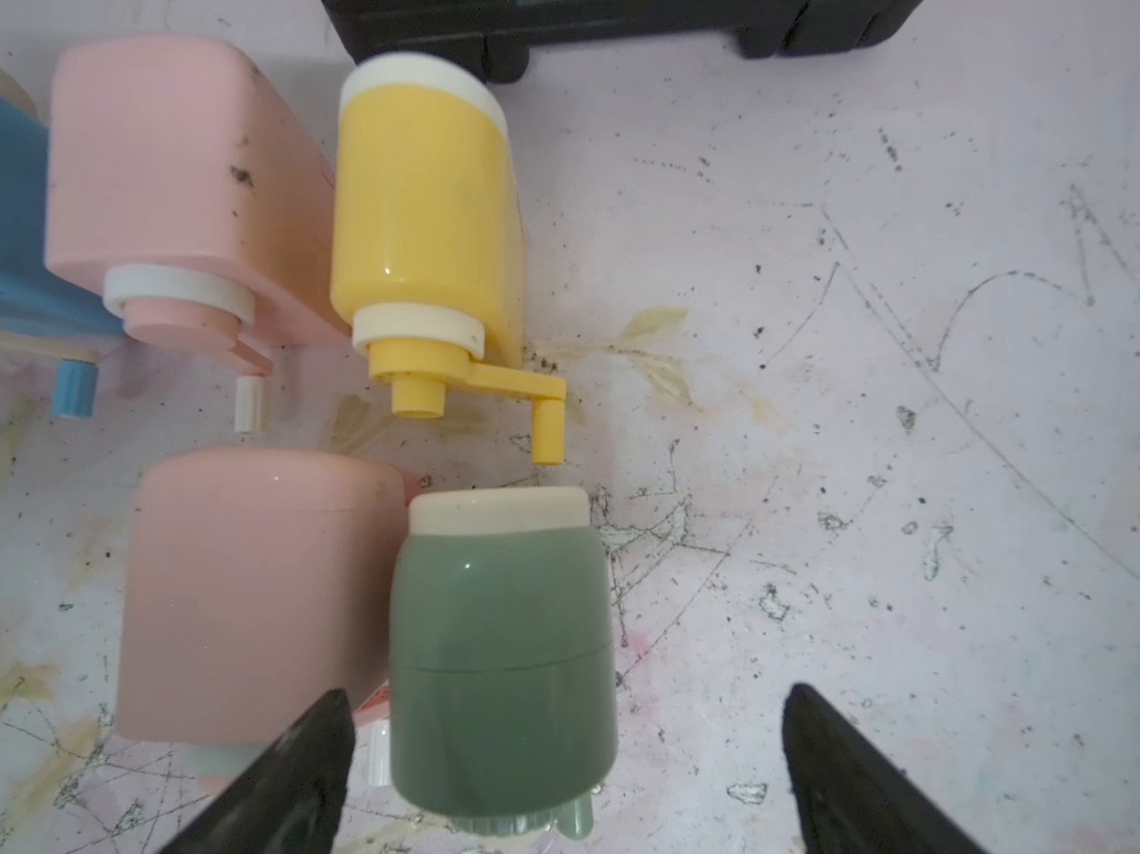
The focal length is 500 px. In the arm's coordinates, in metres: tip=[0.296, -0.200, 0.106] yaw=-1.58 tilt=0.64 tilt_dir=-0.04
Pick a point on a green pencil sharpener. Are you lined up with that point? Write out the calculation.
Green pencil sharpener: pixel (505, 656)
Spot straight below the gripper: (568, 690)
Error right in the image ~ -0.014 m
Error up in the image ~ 0.007 m
Image right, in the arm's axes = (cos(yaw), sin(yaw)) = (cos(-1.58), sin(-1.58)) = (-0.009, -1.000)
Image up, in the arm's axes = (-sin(yaw), cos(yaw)) = (1.000, -0.009)
Move = error right * image right + error up * image up = -0.014 * (-0.009, -1.000) + 0.007 * (1.000, -0.009) = (0.007, 0.014) m
Goal = tip + move = (0.296, -0.200) + (0.007, 0.014) = (0.303, -0.186) m
Distance to move = sqrt(0.007**2 + 0.014**2) = 0.016 m
Lined up (within 0.02 m)? 0.016 < 0.02, so yes
